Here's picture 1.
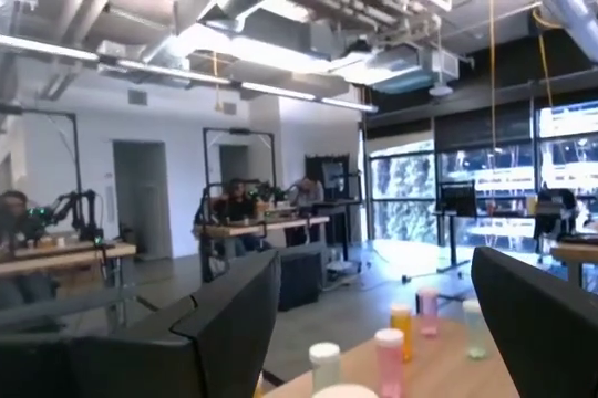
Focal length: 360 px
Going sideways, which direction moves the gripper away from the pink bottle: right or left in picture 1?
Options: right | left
left

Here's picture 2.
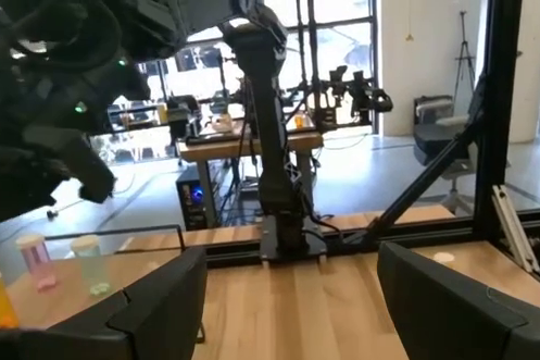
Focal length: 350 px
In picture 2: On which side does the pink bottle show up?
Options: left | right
left

